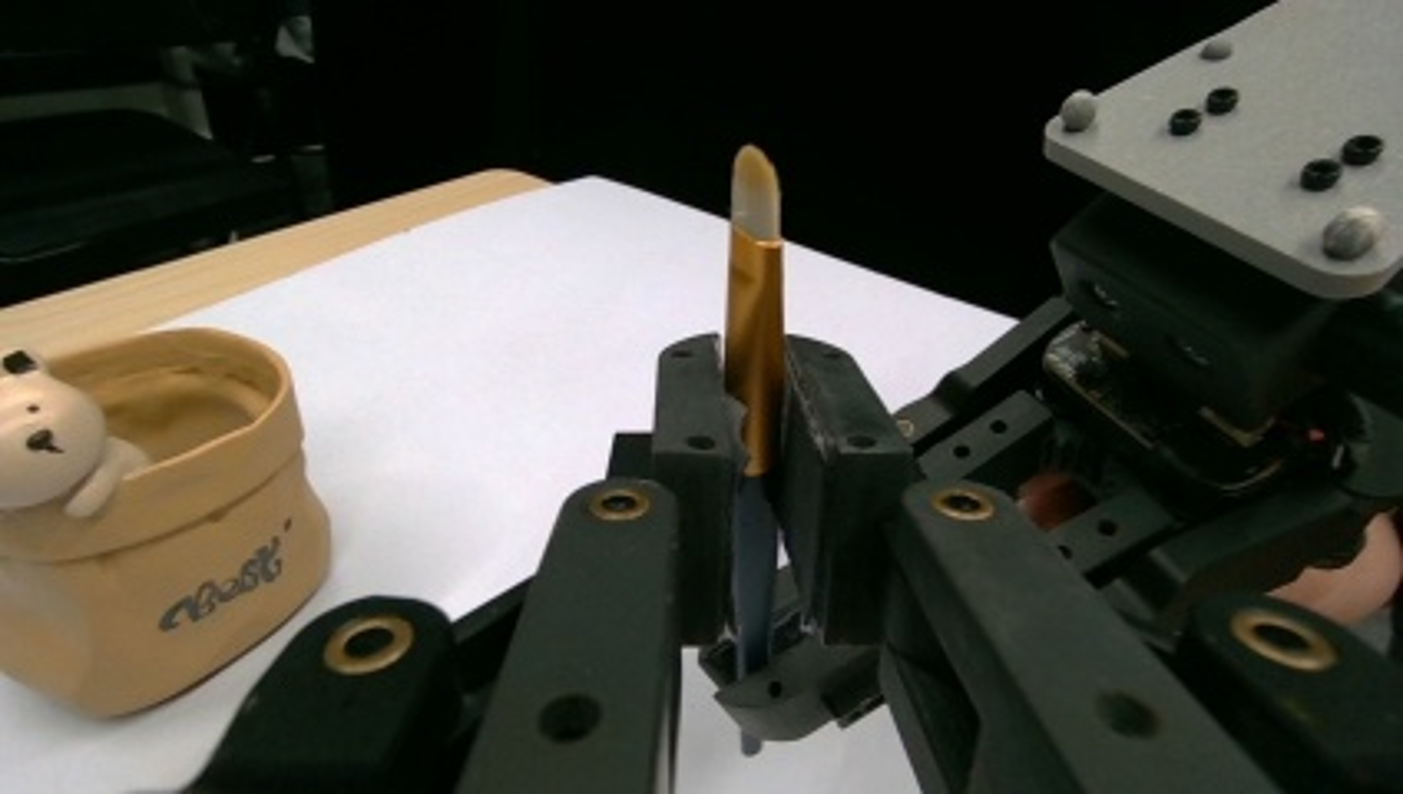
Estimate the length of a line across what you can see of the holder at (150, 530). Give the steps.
True size ~ 10.5 cm
Edges: (165, 332), (165, 699)
Apparent size = 699 - 332 = 367 px
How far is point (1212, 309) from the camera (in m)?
0.117
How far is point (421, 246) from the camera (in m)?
0.446
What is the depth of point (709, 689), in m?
0.228
